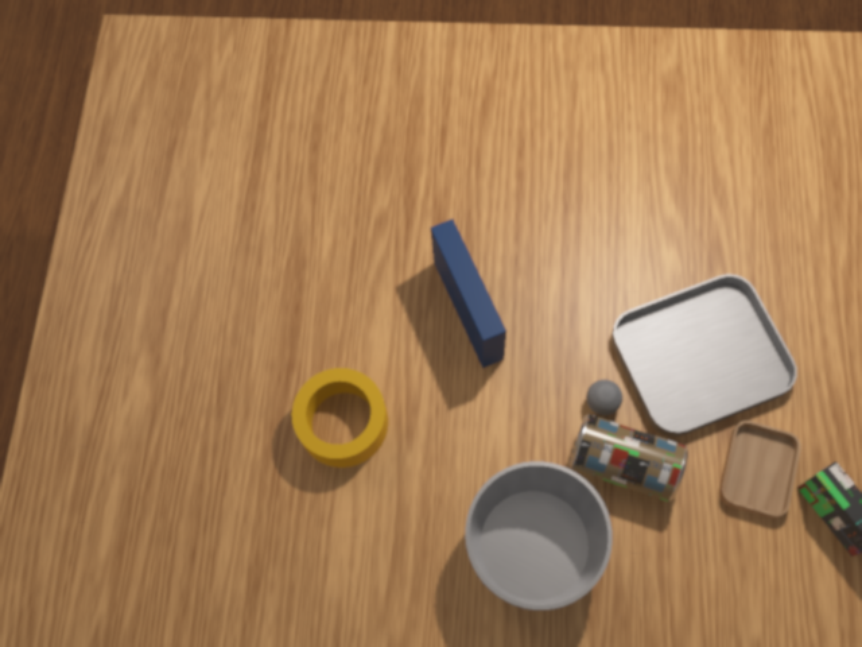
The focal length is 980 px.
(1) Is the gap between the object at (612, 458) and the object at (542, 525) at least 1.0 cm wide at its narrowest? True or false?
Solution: True
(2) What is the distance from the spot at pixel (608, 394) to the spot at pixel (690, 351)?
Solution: 13.3 cm
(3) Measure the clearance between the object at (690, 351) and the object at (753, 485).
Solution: 1.3 cm
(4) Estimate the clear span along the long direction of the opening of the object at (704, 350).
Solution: 18.0 cm
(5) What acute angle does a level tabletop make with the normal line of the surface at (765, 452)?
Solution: 90 degrees
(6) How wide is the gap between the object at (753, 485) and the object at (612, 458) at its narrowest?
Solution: 4.9 cm
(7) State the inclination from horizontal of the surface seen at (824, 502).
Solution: 90 degrees
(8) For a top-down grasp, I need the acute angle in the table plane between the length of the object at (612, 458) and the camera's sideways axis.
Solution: 20 degrees
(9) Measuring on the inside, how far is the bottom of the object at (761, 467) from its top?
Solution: 1.5 cm
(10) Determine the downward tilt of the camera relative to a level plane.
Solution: 69 degrees
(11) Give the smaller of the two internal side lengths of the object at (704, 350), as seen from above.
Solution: 15.6 cm
